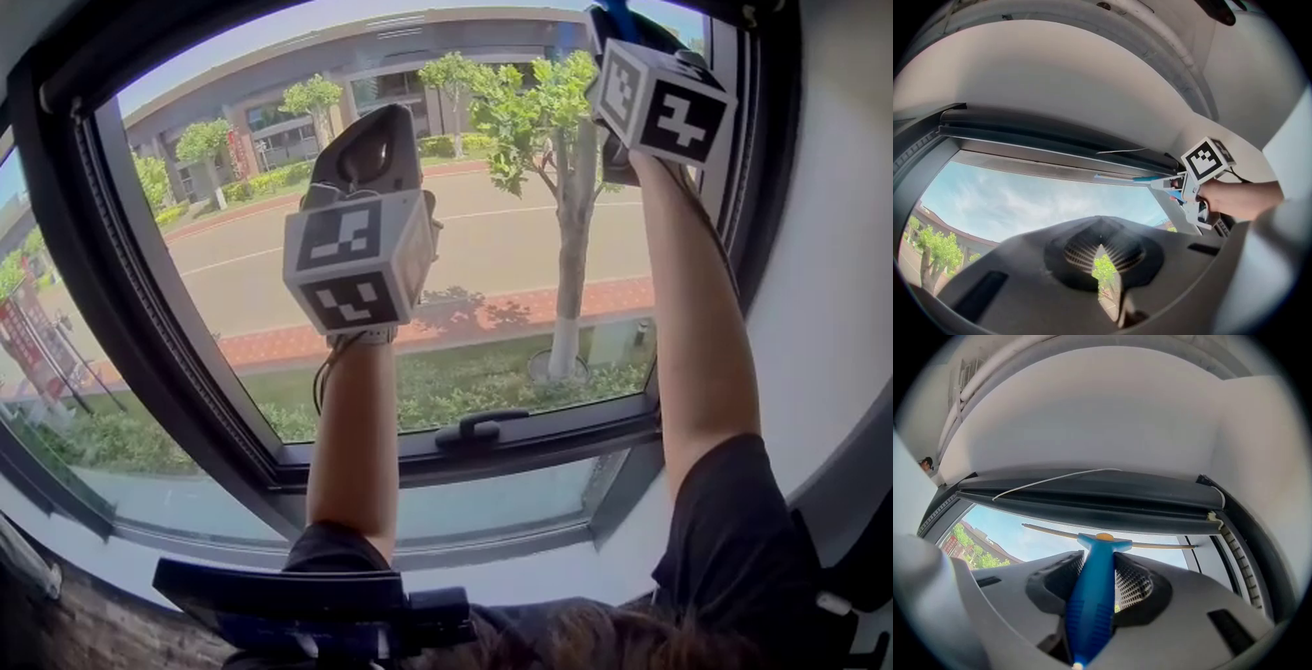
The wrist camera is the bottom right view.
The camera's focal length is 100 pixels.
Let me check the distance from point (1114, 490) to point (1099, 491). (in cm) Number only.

1.8

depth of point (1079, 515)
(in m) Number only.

0.110

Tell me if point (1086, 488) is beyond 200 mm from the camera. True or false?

false

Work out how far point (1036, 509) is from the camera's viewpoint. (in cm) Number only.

11.5

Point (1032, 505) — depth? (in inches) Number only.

4.6

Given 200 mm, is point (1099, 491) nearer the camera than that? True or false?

true

